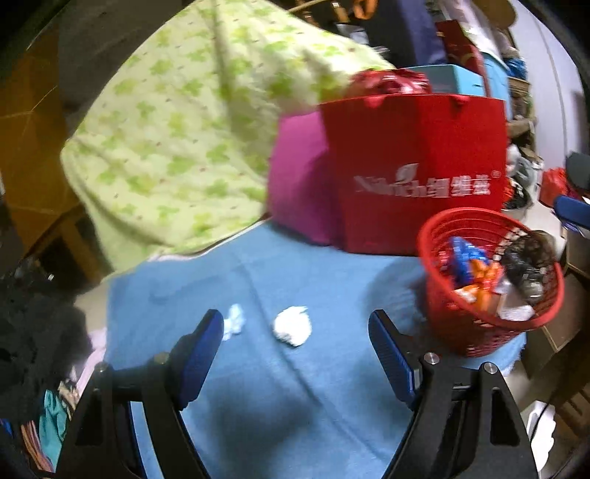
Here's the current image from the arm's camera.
Is the surface at (355, 336) or is the surface at (381, 115) the farther one from the camera?
surface at (355, 336)
What is the distance between the surface at (113, 299) and the tabletop near (295, 405), measured point to point (cm)?
70.7
Say how far the surface at (355, 198) is from the surface at (331, 371). [cm]
30.3
Measured from the camera, is the tabletop near (295, 405) farther than the surface at (355, 198)?
no
I need to know if the surface at (298, 272) is closer than 70 cm to the camera.
yes
How far off is the surface at (331, 371) from whoever took this picture (cm)?
29.2
Which is farther out, the surface at (393, 254) or the surface at (113, 299)?
surface at (113, 299)
dist the surface at (393, 254) to the surface at (381, 115) (cm)?
28.5
